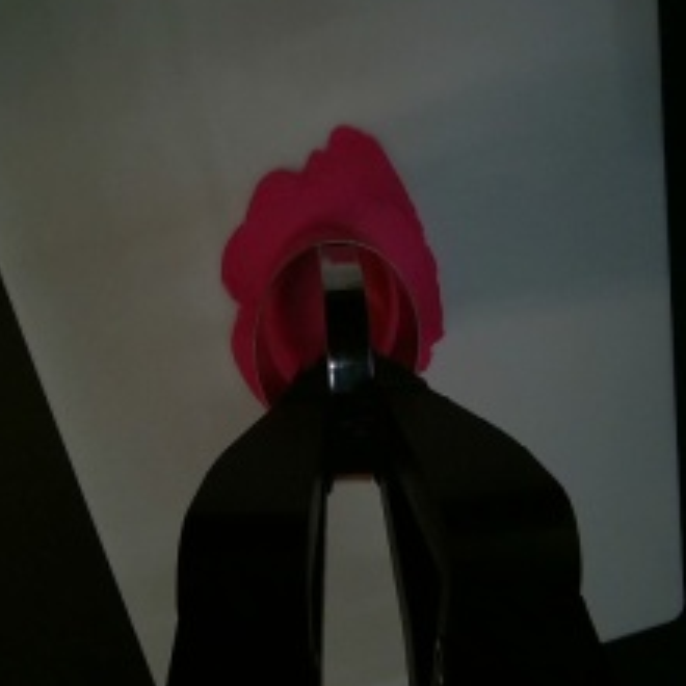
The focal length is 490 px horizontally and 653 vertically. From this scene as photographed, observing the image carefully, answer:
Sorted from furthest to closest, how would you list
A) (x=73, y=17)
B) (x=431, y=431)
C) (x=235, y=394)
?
(x=235, y=394)
(x=73, y=17)
(x=431, y=431)

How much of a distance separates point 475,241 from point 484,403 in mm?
56

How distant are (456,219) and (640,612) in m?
0.190

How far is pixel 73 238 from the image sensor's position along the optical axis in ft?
0.602

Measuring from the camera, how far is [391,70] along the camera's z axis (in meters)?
0.182

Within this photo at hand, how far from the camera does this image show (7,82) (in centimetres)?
16.7

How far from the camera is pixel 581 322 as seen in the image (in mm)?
217

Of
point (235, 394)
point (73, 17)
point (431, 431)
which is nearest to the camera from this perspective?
point (431, 431)

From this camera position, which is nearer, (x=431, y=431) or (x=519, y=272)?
(x=431, y=431)

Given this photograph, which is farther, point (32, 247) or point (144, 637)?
point (144, 637)

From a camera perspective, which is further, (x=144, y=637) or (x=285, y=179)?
(x=144, y=637)

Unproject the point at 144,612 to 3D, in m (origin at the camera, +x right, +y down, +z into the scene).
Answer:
(-0.094, 0.096, 0.229)

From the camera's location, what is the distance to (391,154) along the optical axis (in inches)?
7.47

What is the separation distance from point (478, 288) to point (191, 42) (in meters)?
0.134

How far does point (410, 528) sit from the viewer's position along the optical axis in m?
0.114

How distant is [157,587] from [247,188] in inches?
5.74

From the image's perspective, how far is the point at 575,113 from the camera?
0.194 meters

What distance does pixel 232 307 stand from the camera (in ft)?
0.648

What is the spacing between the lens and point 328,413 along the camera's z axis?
0.352ft

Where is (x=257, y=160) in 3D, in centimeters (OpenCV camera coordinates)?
(-3.3, -5.3, 18.5)

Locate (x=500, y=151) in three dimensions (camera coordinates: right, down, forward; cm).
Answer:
(6.2, -5.7, 19.4)

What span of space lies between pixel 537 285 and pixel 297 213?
105mm

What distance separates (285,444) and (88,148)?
13.7 cm
